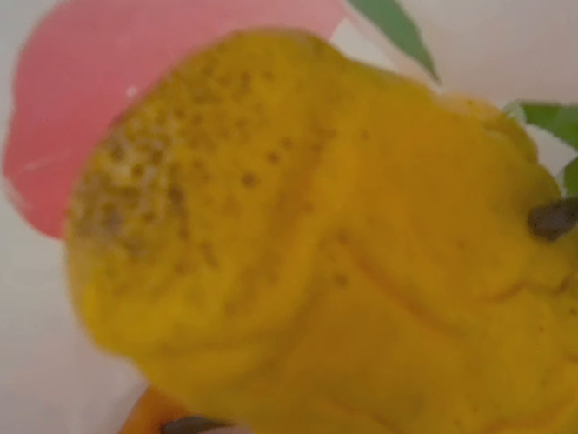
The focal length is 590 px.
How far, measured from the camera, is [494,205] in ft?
0.241

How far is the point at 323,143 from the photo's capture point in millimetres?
64

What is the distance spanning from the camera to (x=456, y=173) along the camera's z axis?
7.2 centimetres

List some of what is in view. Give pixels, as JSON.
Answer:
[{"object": "bumpy yellow fruit", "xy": [326, 288]}]

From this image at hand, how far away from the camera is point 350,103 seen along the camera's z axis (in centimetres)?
6.6

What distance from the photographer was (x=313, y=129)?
0.064 m

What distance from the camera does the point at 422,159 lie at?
0.070 meters
